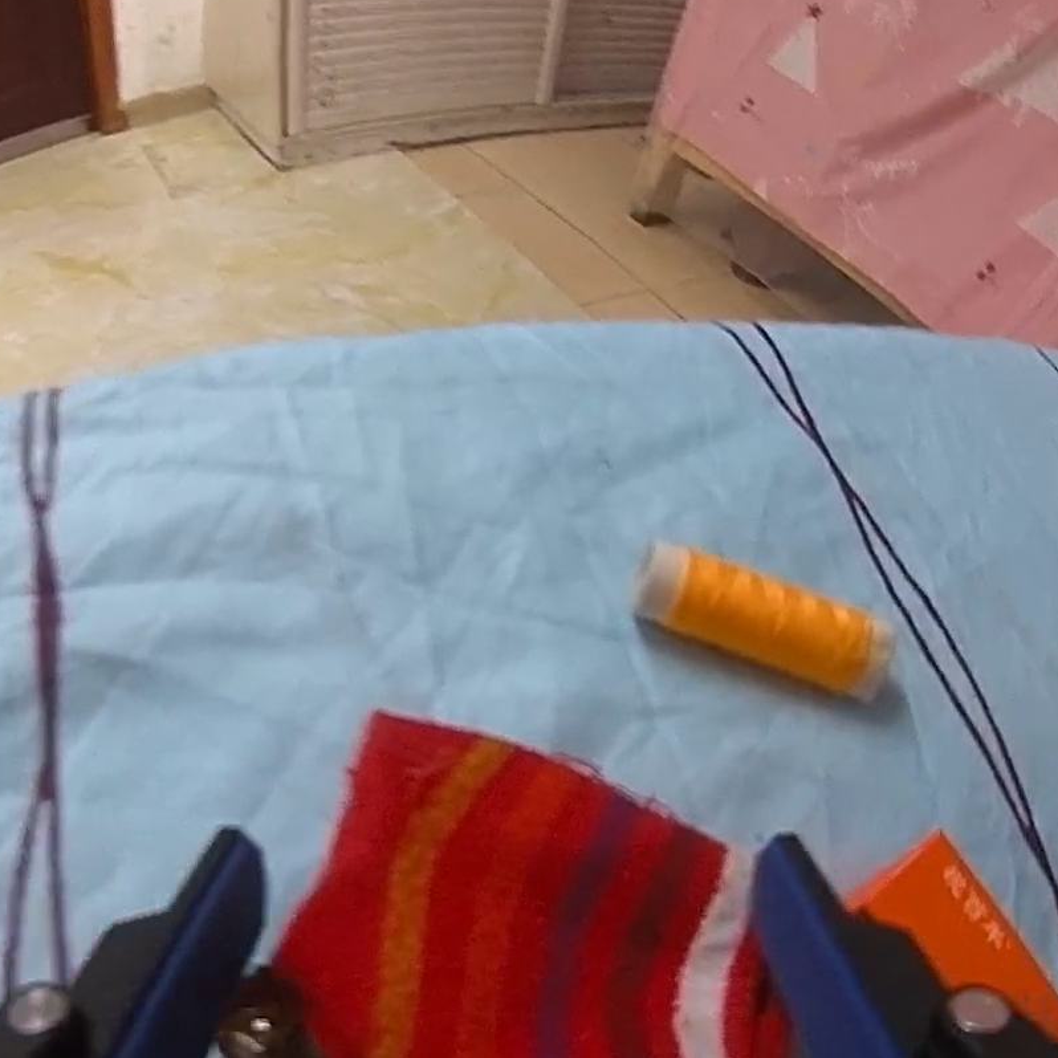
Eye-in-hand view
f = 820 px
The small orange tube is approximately 18 mm in width.
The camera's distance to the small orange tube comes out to 163 mm.
